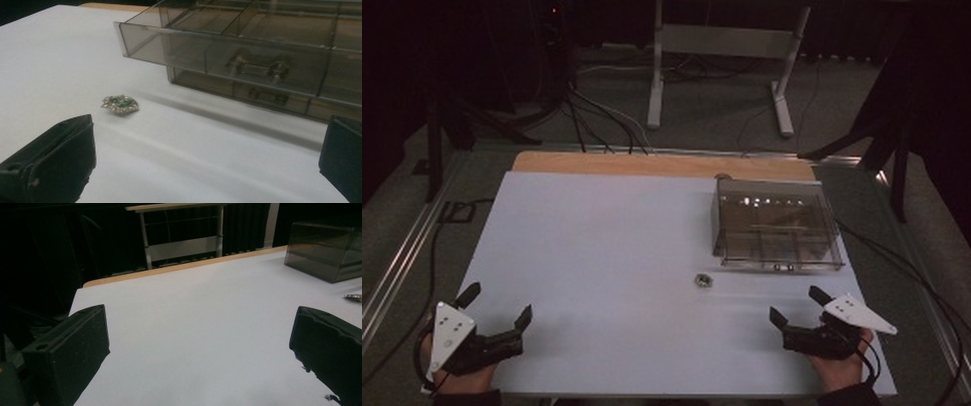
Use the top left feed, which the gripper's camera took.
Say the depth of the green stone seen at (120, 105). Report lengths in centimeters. 24.5 centimeters
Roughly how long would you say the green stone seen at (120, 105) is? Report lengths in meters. 0.037 meters
